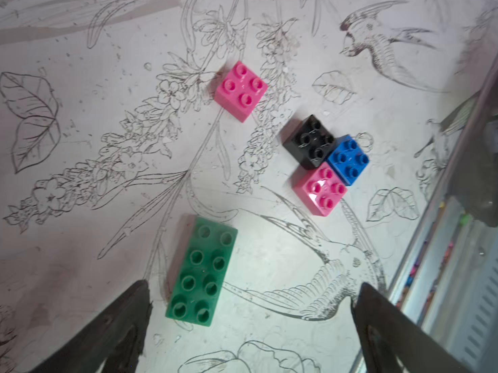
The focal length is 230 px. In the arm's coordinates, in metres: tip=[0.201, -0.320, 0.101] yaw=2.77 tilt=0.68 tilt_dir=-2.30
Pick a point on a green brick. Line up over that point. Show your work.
Green brick: at (201, 271)
Going straight down, the gripper lands at: (227, 258)
Error right in the picture: about -0.017 m
Error up in the picture: about -0.008 m
Picture right, in the arm's axes = (cos(yaw), sin(yaw)) = (cos(2.77), sin(2.77)) = (-0.932, 0.363)
Picture up, in the arm's axes = (-sin(yaw), cos(yaw)) = (-0.363, -0.932)
Move = error right * picture right + error up * picture up = -0.017 * (-0.932, 0.363) + (-0.008) * (-0.363, -0.932) = (0.019, 0.001) m
New position = tip + move = (0.201, -0.320) + (0.019, 0.001) = (0.220, -0.319) m
Distance to move = sqrt(0.019^2 + 0.001^2) = 0.019 m
Lined up to begin with (within 0.02 m)? 0.019 < 0.02, so yes
